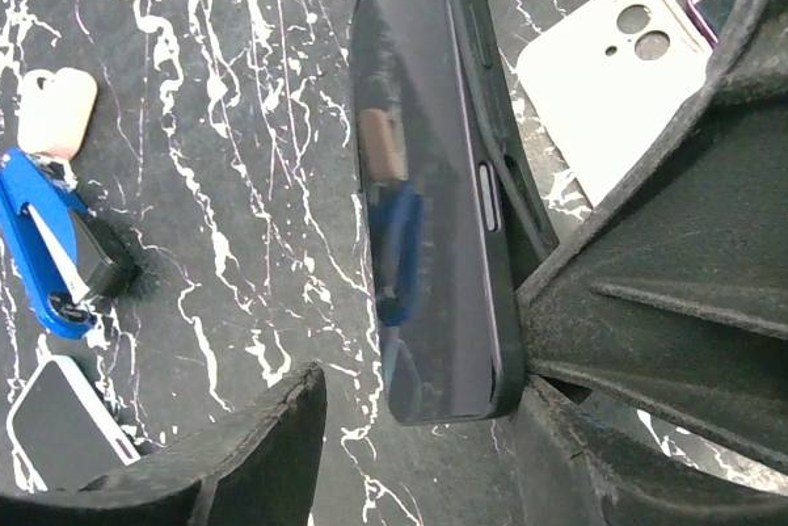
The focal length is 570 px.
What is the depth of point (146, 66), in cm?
39.9
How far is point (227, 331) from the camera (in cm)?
35.4
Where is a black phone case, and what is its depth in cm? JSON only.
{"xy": [513, 210], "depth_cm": 13.3}
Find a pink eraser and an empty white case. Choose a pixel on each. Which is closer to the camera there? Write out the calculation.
Pink eraser: pixel (55, 112), depth ≈ 39.8 cm
Empty white case: pixel (606, 84), depth ≈ 27.4 cm
Comparison: 27.4 < 39.8
Closer to the camera: empty white case
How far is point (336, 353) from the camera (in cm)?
32.4
